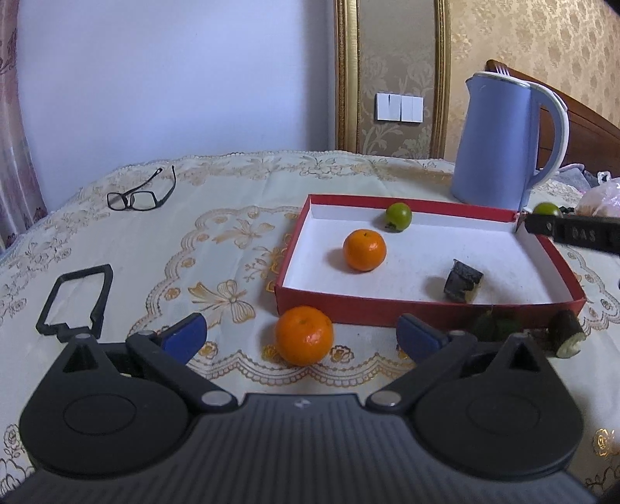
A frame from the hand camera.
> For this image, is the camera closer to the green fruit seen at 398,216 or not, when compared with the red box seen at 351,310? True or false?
false
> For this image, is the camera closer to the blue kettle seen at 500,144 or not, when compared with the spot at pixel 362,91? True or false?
true
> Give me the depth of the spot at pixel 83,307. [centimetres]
24.1 cm
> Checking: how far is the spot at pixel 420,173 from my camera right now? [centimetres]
55.1 cm
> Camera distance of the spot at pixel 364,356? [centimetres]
20.6 cm
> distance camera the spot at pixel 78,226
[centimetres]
39.9 cm
